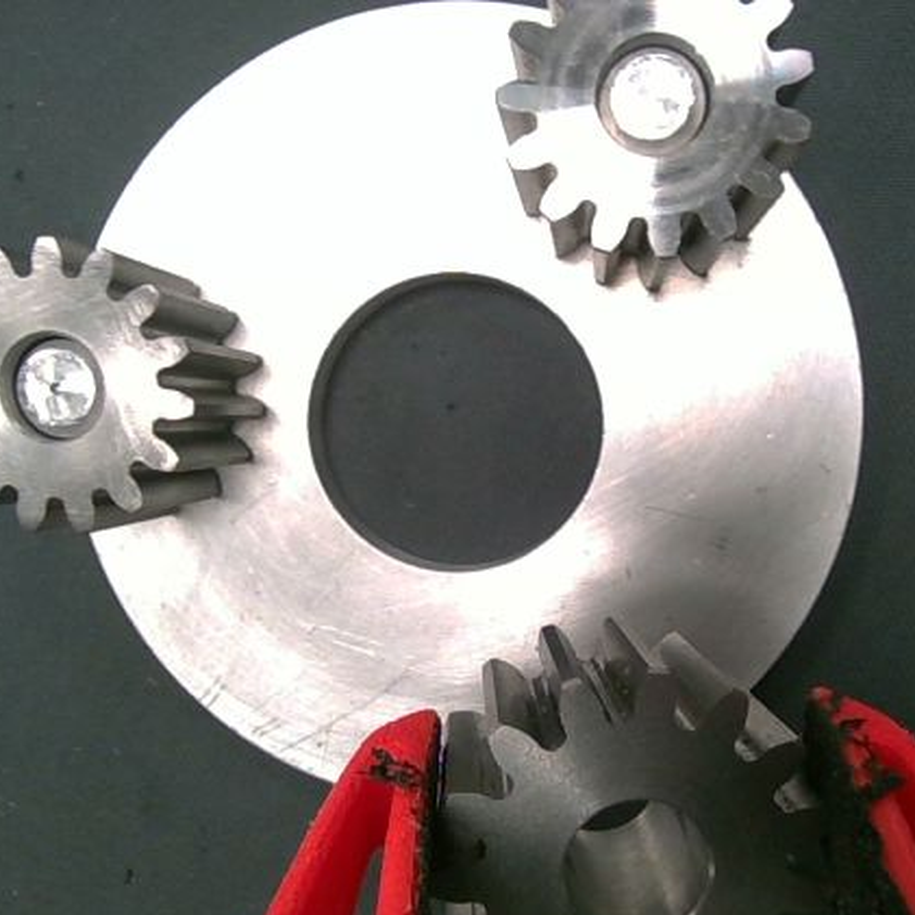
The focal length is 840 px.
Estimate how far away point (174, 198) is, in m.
0.14
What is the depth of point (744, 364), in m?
0.14
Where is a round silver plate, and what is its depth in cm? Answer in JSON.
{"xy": [340, 172], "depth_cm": 13.8}
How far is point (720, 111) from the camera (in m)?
0.11
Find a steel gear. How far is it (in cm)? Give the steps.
Position in the image: (94, 403)
Endpoints: (44, 525), (124, 256)
Span in the image = sqrt((124 - 44)**2 + (525 - 256)**2) = 281 px
Real span ~ 4.0 cm
Distance from the camera = focal length * real span / span in the image = 840 * 4.0 / 281 = 12.0 cm
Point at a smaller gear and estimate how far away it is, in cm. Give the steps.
Position in the image: (655, 140)
Endpoints: (511, 145), (800, 145)
Span in the image = 800 - 511 = 289 px
Real span ~ 3.9 cm
Distance from the camera = focal length * real span / span in the image = 840 * 3.9 / 289 = 11.3 cm
